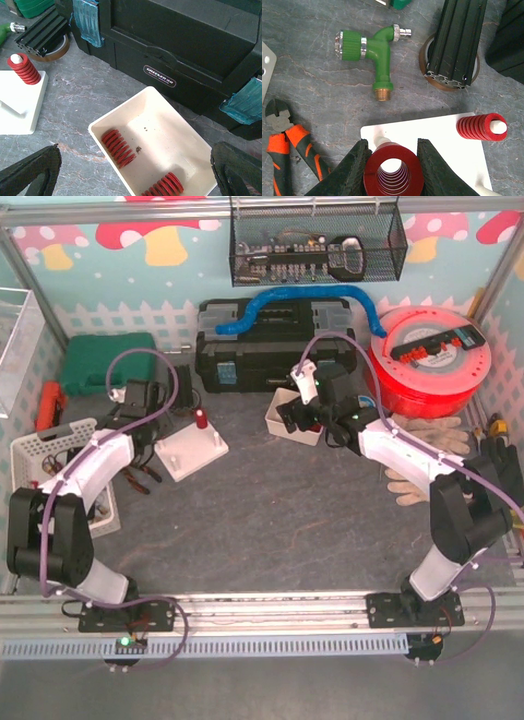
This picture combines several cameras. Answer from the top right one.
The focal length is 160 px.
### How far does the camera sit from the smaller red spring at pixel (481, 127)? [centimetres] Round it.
About 17 cm

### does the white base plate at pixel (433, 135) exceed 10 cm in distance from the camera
Yep

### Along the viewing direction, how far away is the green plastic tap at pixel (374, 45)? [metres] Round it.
About 0.21 m

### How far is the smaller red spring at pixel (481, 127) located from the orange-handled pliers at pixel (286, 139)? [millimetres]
About 217 mm

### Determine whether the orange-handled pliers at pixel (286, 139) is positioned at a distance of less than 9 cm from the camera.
Nope

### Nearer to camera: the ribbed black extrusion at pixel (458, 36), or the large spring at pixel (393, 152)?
The large spring

